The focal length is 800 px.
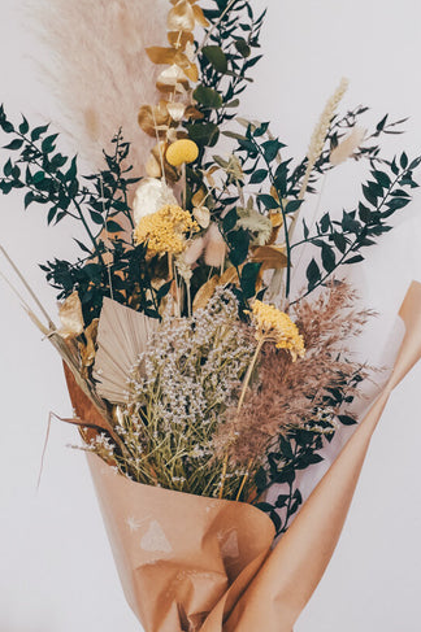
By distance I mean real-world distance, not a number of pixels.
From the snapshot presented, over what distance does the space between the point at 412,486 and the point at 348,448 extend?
0.36 meters

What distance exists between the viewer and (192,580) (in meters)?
0.83

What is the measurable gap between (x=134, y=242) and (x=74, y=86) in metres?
0.26

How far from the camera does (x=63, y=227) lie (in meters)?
1.21

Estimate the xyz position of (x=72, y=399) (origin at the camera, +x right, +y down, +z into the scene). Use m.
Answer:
(-0.17, 0.10, 0.94)

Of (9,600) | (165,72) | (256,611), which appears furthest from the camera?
(9,600)

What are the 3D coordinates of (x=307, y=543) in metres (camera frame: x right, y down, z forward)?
(0.10, 0.24, 0.84)

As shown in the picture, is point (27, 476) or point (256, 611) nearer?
point (256, 611)

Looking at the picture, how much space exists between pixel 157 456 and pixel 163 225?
248mm

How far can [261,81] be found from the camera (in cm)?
121

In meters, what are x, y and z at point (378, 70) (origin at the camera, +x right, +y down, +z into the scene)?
(0.24, -0.35, 1.20)

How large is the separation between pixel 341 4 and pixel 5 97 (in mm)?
512

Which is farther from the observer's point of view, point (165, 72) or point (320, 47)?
point (320, 47)

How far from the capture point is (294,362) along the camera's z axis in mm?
835

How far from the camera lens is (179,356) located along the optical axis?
86 centimetres

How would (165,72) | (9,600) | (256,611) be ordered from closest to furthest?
(256,611) < (165,72) < (9,600)

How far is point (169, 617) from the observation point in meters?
0.85

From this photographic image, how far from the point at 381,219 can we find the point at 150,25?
39cm

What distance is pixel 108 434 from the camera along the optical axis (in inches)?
35.9

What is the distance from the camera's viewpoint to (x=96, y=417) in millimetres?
930

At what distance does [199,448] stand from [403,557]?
0.50 meters

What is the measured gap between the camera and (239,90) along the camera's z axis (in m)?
1.08

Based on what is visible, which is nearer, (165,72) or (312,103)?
(165,72)
